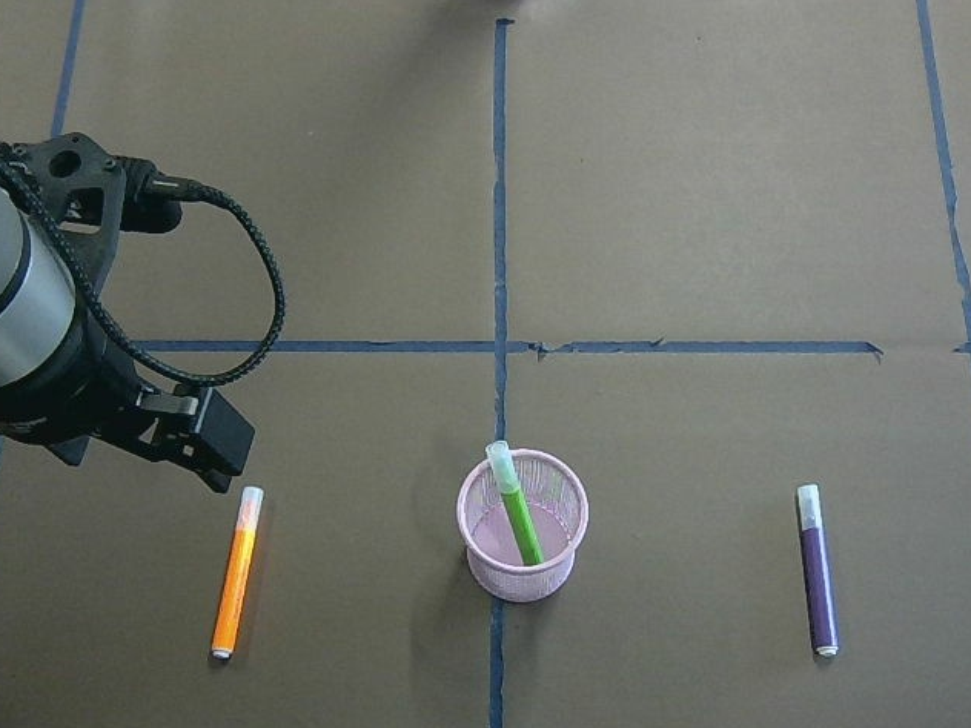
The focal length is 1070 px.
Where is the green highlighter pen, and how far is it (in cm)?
(500, 458), 75.6 cm
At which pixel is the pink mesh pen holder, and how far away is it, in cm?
(555, 522), 83.2 cm
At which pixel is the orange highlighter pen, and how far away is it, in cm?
(249, 509), 84.1 cm
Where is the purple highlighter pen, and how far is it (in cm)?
(819, 581), 81.7 cm
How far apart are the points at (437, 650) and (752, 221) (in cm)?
46.3
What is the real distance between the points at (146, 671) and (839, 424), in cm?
57.3
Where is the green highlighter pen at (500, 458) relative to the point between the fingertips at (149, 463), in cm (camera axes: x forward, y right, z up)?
13.1, 20.1, 0.5
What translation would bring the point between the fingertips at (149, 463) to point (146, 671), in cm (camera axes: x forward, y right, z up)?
17.2, -6.2, -15.3
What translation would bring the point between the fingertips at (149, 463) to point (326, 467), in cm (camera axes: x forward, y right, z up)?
23.5, 5.9, -0.1
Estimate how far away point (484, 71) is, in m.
0.99
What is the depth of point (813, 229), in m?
0.94
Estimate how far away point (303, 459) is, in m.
0.86
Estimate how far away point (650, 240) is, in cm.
93.4
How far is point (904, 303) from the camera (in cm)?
91.9
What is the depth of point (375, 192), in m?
0.95
